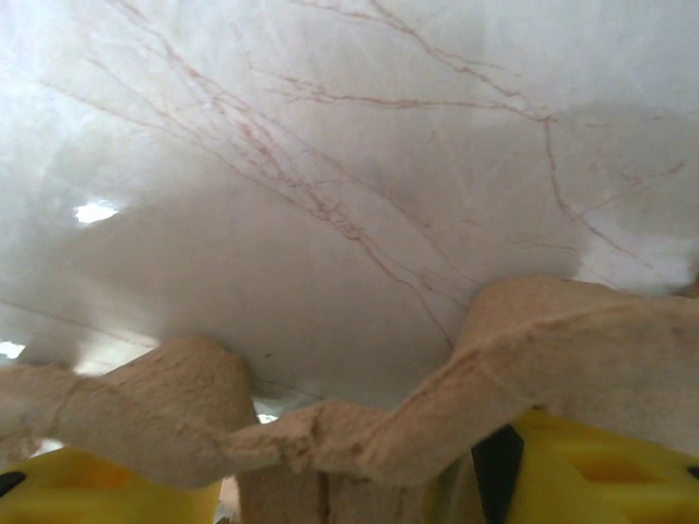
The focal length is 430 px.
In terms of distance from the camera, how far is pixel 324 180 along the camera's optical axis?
0.253 feet

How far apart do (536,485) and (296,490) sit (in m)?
0.038

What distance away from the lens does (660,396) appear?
0.283 ft

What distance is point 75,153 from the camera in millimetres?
79

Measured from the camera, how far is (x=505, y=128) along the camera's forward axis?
0.233 ft

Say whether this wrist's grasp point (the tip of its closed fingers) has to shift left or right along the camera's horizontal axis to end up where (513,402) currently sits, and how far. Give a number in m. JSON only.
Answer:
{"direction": "right", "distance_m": 0.021}

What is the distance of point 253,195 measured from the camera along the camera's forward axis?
0.260ft

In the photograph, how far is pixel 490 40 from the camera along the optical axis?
2.60 inches

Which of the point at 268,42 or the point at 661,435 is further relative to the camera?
the point at 661,435

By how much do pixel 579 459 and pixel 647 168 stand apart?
0.163 feet

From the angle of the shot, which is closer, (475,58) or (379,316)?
(475,58)

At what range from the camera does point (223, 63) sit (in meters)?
0.071

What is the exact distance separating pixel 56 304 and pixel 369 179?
7.3 centimetres

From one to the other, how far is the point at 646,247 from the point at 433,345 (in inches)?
1.70

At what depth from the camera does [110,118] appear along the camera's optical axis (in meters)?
0.076

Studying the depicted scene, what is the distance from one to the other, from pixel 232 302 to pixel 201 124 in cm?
3.5

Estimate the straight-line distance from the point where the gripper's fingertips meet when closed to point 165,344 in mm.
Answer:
44

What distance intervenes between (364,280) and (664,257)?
0.181ft

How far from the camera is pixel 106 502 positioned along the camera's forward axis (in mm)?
56

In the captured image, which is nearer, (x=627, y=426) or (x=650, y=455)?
(x=650, y=455)

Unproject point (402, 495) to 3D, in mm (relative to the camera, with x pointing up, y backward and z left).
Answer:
(-39, -72, -10)

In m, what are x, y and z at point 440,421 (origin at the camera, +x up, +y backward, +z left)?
(-0.022, -0.059, -0.013)

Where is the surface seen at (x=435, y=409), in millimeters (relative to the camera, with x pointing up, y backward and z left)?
(-20, -60, -13)

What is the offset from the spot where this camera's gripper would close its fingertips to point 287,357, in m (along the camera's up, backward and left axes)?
(0.015, -0.001, 0.014)
